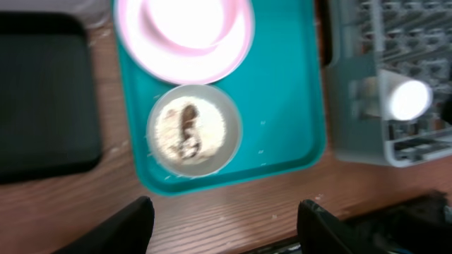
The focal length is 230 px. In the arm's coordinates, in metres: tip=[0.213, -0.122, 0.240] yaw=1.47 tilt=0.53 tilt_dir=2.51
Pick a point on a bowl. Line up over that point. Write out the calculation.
Bowl: pixel (206, 92)
Going straight down, the gripper lands at: (178, 152)
Gap right in the picture ≈ 0.037 m
Gap up in the picture ≈ 0.080 m
Picture right, in the arm's axes = (cos(yaw), sin(yaw)) = (cos(1.47), sin(1.47)) = (0.101, 0.995)
Picture up, in the arm's axes = (-sin(yaw), cos(yaw)) = (-0.995, 0.101)
Move = gap right × picture right + gap up × picture up = 0.037 × (0.101, 0.995) + 0.080 × (-0.995, 0.101) = (-0.076, 0.045) m
Target = tip + move = (0.213, -0.122) + (-0.076, 0.045) = (0.137, -0.077) m
Distance to move = √((-0.076)² + 0.045²) = 0.088 m
Lined up already (within 0.02 m)? 0.088 ≥ 0.02, so no
